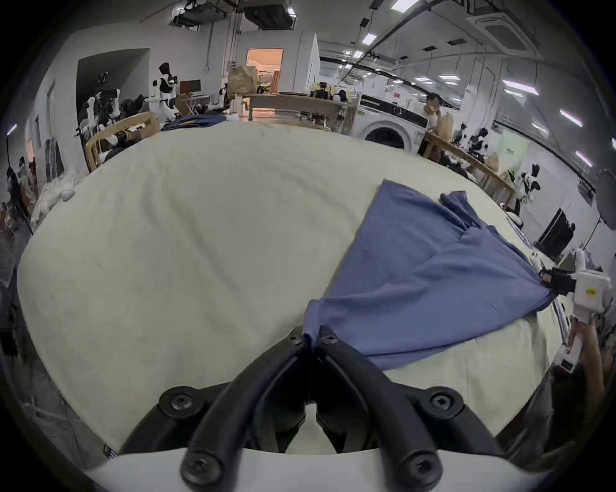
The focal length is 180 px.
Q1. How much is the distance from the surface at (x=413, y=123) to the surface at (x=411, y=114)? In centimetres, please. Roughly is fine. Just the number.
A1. 8

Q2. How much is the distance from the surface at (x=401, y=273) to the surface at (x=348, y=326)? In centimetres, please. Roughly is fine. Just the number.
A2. 9

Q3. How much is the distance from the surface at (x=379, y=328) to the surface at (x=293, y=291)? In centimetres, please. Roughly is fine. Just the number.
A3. 9

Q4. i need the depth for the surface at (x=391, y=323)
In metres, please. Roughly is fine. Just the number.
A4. 0.15

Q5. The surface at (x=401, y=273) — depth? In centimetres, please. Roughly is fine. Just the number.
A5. 19

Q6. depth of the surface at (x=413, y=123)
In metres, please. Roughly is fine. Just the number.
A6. 1.04

